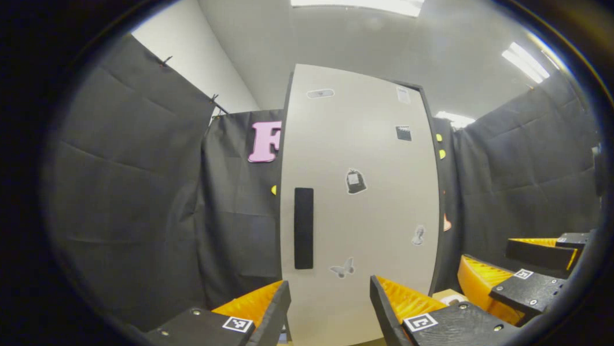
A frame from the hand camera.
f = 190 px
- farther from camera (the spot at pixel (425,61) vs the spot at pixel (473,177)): spot at pixel (425,61)
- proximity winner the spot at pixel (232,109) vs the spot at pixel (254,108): spot at pixel (232,109)
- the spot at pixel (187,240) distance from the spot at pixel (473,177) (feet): 6.1
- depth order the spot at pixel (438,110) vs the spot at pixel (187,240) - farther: spot at pixel (438,110)
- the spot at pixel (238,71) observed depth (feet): 6.9
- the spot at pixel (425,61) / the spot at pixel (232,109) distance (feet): 7.8
